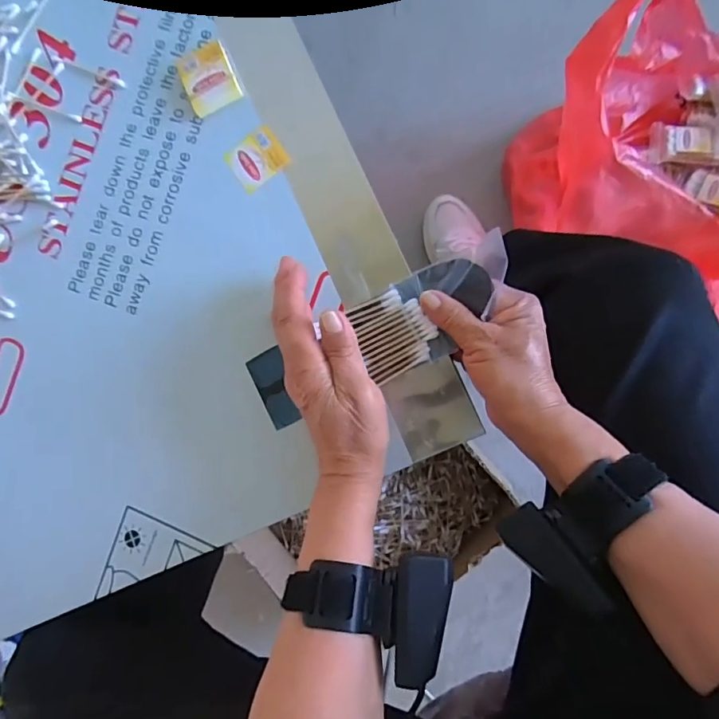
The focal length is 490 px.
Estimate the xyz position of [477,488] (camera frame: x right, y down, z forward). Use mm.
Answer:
(179, 196, 744)

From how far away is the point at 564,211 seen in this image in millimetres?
641

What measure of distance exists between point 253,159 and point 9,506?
0.371 metres

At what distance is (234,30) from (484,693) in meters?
0.562

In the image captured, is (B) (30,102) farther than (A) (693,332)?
Yes

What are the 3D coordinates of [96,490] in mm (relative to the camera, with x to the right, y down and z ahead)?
(-228, 114, 424)

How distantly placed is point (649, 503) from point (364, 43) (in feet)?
2.894

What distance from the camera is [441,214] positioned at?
0.770m

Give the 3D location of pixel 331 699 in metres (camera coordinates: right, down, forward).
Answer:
(-0.015, 0.176, 0.254)

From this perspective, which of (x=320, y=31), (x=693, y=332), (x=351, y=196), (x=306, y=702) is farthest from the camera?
(x=320, y=31)

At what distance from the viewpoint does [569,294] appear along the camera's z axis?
0.390 metres

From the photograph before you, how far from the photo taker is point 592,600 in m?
0.279

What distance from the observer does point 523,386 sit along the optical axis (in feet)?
1.001

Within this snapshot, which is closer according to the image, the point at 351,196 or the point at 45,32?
the point at 351,196

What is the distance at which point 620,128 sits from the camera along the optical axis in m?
0.687

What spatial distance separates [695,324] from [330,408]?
9.66 inches

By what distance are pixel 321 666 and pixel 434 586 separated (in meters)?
0.075

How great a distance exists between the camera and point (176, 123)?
0.404 m

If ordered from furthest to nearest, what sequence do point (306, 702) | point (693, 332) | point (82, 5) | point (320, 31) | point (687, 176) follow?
point (320, 31)
point (687, 176)
point (82, 5)
point (693, 332)
point (306, 702)

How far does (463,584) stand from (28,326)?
69.8cm

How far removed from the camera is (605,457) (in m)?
0.281

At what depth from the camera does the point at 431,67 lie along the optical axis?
35.20 inches
